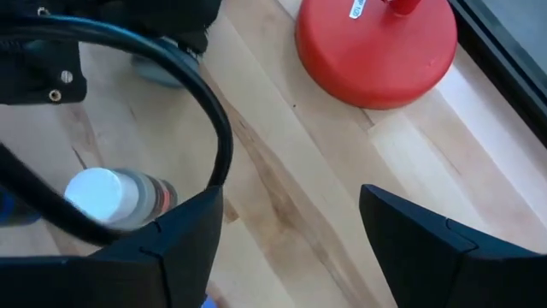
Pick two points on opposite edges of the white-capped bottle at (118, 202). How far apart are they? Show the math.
Physical span ≈ 3.4 cm
Edges: (110, 229), (130, 169)
Span in pixels = √((130 − 110)² + (229 − 169)²) = 63 px
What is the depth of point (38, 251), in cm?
21.3
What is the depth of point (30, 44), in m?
0.124
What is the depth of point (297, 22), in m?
0.257
